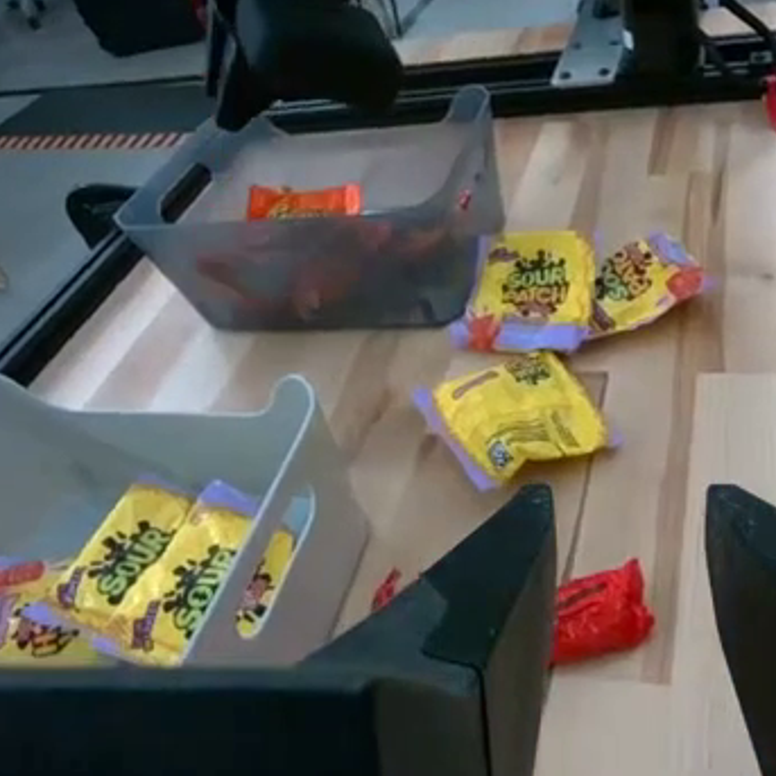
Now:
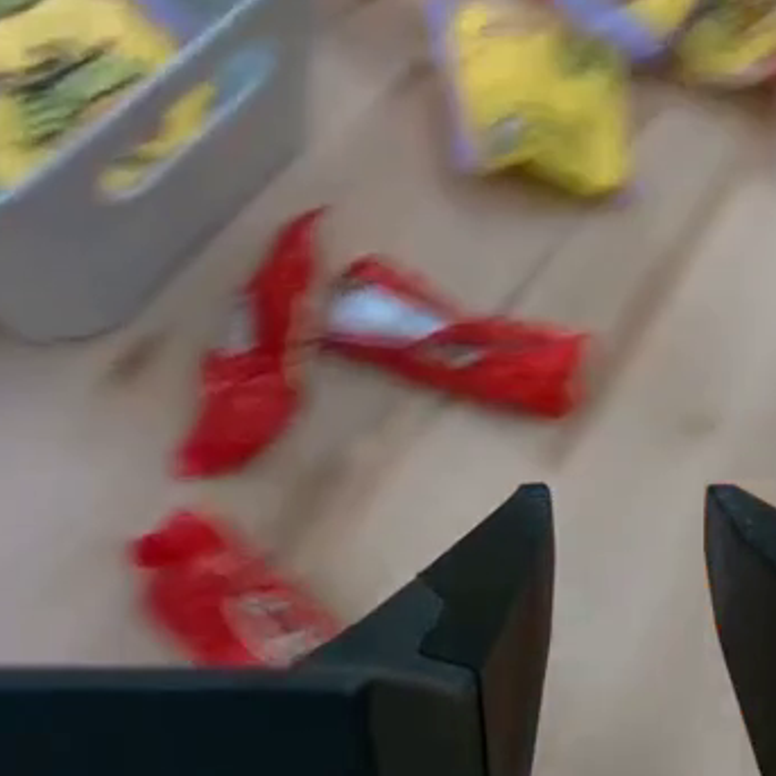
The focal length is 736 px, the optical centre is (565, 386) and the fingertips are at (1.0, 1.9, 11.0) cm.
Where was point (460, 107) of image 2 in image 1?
[462, 453]
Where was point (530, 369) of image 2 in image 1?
[602, 604]
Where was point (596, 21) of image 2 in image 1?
[531, 343]
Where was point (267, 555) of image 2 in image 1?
out of view
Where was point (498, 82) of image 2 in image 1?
[479, 423]
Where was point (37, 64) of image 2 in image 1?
[178, 581]
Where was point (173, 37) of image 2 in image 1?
[249, 517]
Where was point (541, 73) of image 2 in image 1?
[505, 400]
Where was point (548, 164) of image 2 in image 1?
[540, 457]
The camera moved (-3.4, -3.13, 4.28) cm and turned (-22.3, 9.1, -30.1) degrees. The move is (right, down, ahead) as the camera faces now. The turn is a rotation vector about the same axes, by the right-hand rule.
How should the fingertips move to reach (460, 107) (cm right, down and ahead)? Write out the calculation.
Match in image 1: (462, 453)
Lens distortion: small
Corrected for the turn = (462, 453) rotated by (22.3, -9.1, 30.1) degrees = (391, 69)
Shift in x = 391 - 460 = -69 px
Pixels from centre = 391 - 565 = -174 px
Depth = (focal length · move right - pixels from centre · move ahead) / shift = (736 · (-3.4) - (-174) · 4.28) / (-69) = (-2502.4 - (-744.72)) / (-69) = -1757.68 / (-69) = 25.5 cm
Right of the camera = (x - centre x) · depth / focal length = (460 - 565) · 25.5 / 736 = -3.6 cm
Down from the camera = (y - centre y) · depth / focal length = (107 - 386) · 25.5 / 736 = -9.7 cm
From the fingertips = (right, down, depth) - fingertips = (-3.6, -9.7, 25.5) - (1.0, 1.9, 11.0) = (-4.6, -11.6, 14.5) cm
Would the fingertips close on that exact spot? no
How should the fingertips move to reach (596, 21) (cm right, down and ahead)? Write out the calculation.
Match in image 1: (531, 343)
Lens distortion: small
Corrected for the turn = (531, 343) rotated by (22.3, -9.1, 30.1) degrees = (517, -3)
Shift in x = 517 - 596 = -79 px
Pixels from centre = 517 - 565 = -48 px
Depth = (focal length · move right - pixels from centre · move ahead) / shift = (736 · (-3.4) - (-48) · 4.28) / (-79) = (-2502.4 - (-205.44)) / (-79) = -2296.96 / (-79) = 29.1 cm
Right of the camera ≈ 1.2 cm
Down from the camera ≈ -14.6 cm
From the fingertips = (right, down, depth) - fingertips = (1.2, -14.6, 29.1) - (1.0, 1.9, 11.0) = (0.2, -16.5, 18.1) cm
Would the fingertips close on that exact spot? no
